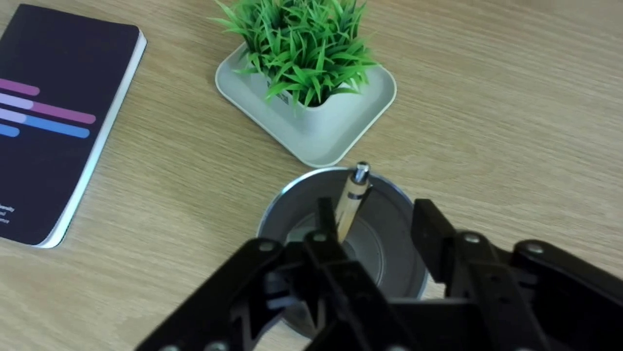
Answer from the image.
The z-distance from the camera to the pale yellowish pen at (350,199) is 17.9cm.
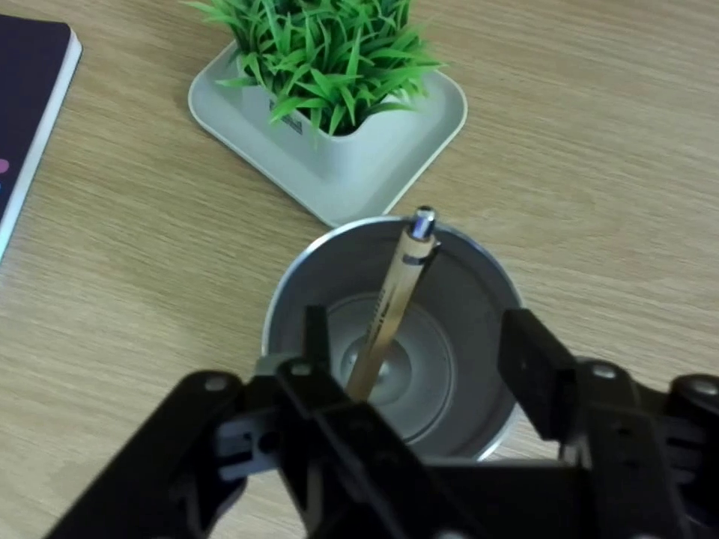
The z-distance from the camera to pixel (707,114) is 32.6cm.
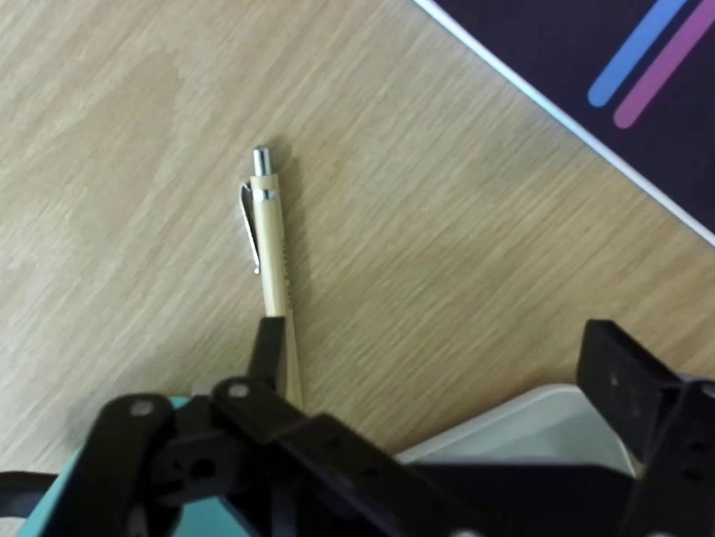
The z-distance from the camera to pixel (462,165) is 22.3cm.
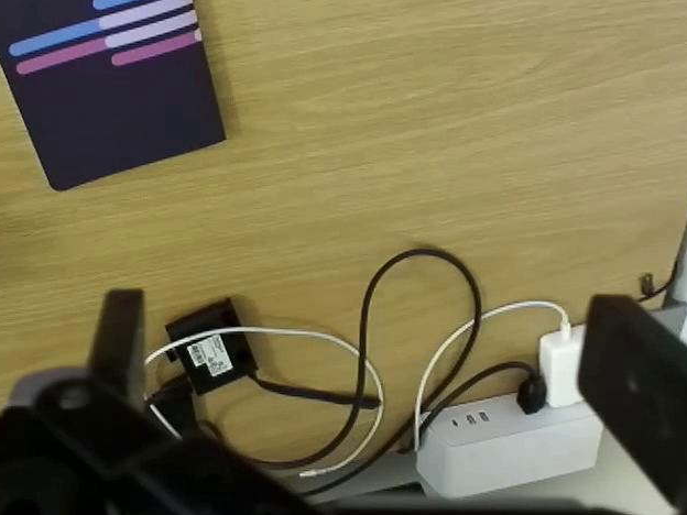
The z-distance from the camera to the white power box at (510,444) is 85.7cm.
